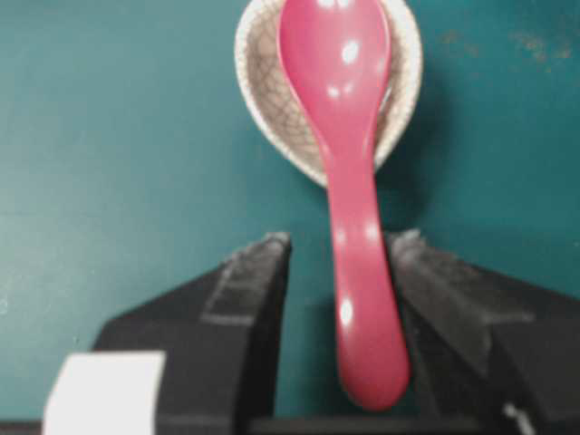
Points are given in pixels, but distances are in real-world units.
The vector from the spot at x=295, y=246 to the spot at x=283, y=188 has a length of one inch.
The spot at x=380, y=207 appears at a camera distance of eight inches.
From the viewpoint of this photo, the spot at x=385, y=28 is eight inches away.
